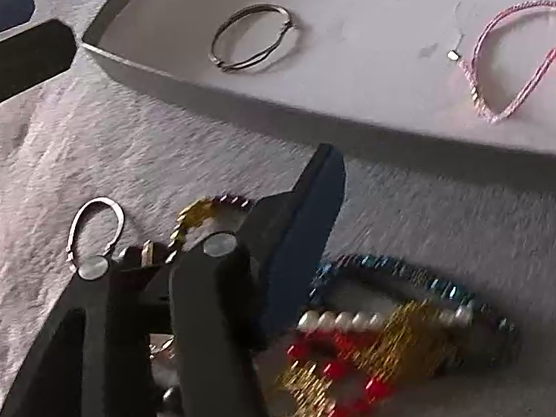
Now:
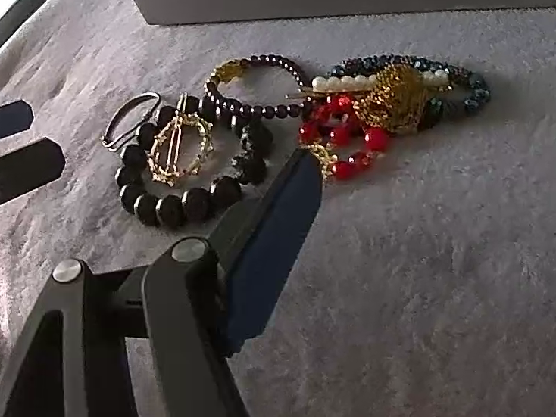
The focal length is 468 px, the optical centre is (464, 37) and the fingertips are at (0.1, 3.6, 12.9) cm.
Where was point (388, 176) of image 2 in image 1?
out of view
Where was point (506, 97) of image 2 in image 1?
[539, 353]
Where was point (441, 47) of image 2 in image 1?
[466, 254]
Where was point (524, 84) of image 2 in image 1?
out of view
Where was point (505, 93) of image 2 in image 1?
[539, 348]
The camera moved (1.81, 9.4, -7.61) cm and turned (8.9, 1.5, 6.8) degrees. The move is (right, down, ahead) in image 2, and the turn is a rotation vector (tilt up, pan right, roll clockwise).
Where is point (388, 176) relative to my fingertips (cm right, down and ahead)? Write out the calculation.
Same point in image 1: out of view, so can't triangulate
Depth by eye ~ 16.5 cm
Right of the camera ~ -2.8 cm
Down from the camera ~ 5.1 cm
Offset = (right, down, depth) - fingertips = (-2.8, 5.1, 16.5) - (0.1, 3.6, 12.9) = (-2.9, 1.5, 3.6) cm
Would closing now pinch that exact spot? no
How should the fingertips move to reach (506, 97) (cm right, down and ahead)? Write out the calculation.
Same point in image 1: (539, 353)
Lens distortion: too large to triangulate
Depth by eye ~ 18.7 cm
Right of the camera = (x - centre x) * depth / focal length = (506 - 464) * 18.7 / 468 = 1.7 cm
Down from the camera = (y - centre y) * depth / focal length = (97 - 37) * 18.7 / 468 = 2.4 cm
Offset = (right, down, depth) - fingertips = (1.7, 2.4, 18.7) - (0.1, 3.6, 12.9) = (1.6, -1.2, 5.8) cm
Would closing now pinch that exact spot? no
